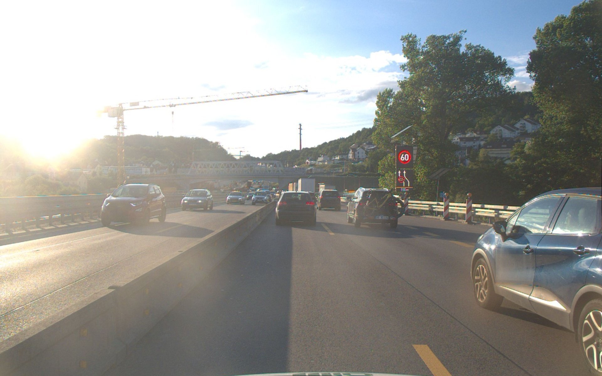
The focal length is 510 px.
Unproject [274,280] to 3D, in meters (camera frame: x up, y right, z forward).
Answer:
(-1.54, -0.53, 8.51)

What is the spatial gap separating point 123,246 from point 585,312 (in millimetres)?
11268

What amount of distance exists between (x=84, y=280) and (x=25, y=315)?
239 cm

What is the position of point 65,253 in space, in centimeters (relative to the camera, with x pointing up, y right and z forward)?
(-148, -547, 1151)

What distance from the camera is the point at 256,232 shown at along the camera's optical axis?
1796cm

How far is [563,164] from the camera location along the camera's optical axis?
204 feet

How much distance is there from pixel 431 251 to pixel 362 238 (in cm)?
339

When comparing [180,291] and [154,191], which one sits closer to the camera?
[180,291]

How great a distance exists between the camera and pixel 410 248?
13.4m

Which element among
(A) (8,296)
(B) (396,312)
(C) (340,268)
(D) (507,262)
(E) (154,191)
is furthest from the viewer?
(E) (154,191)

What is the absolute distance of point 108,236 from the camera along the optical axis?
15.7 meters

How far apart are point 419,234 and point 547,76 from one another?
52.9 m

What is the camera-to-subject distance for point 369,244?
47.0 ft

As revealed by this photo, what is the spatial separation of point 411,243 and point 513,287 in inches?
355

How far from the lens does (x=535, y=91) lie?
69.0m

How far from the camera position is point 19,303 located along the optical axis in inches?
263

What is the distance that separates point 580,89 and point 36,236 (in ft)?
195

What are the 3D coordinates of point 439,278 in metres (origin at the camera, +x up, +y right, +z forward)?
(-1.55, 2.32, 8.82)

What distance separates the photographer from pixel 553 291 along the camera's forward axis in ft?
16.2

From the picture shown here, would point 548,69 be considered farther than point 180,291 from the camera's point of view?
Yes

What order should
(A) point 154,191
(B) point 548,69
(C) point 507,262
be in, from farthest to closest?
(B) point 548,69 > (A) point 154,191 > (C) point 507,262

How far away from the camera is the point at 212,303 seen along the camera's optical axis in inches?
266

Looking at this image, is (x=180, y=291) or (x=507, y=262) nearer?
(x=507, y=262)
